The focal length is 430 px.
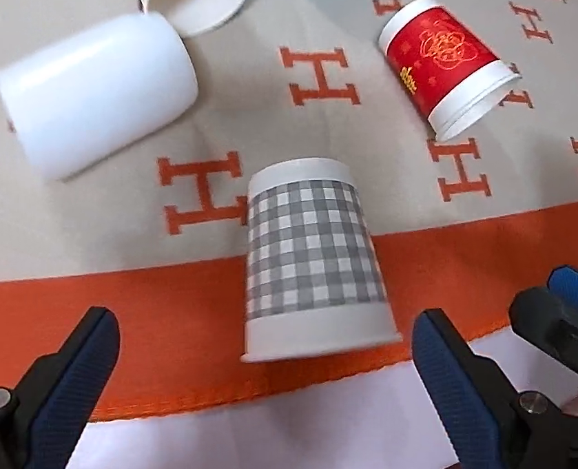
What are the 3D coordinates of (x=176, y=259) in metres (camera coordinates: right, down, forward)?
(-0.059, 0.014, 0.216)

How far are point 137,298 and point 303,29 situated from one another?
0.201 metres

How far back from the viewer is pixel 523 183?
290 mm

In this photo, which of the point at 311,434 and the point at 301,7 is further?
the point at 301,7

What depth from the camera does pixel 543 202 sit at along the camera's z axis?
0.963ft

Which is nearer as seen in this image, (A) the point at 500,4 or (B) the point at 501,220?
(B) the point at 501,220

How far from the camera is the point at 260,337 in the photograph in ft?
0.560

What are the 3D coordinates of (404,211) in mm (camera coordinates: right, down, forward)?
(71, -13, 256)

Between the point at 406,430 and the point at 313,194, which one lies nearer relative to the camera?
the point at 313,194

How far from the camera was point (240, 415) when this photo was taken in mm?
211

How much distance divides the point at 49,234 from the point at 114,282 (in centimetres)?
4.4

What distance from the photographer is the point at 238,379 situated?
0.213 metres

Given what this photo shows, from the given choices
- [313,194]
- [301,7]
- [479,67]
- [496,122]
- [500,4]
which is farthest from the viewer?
[500,4]

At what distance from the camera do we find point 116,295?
204mm

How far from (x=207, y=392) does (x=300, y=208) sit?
10.7 cm

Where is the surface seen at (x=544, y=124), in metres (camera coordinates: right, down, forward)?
(0.224, -0.090, 0.312)

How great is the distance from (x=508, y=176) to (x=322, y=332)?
213mm

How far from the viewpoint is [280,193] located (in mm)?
191

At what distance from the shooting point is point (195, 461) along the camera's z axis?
0.656ft

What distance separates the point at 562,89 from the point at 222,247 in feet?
1.153

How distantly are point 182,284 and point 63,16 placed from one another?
19.1 centimetres

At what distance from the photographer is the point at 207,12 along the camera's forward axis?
0.239 metres

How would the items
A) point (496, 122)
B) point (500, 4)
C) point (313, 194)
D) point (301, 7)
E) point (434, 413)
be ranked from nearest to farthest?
point (313, 194) → point (434, 413) → point (301, 7) → point (496, 122) → point (500, 4)
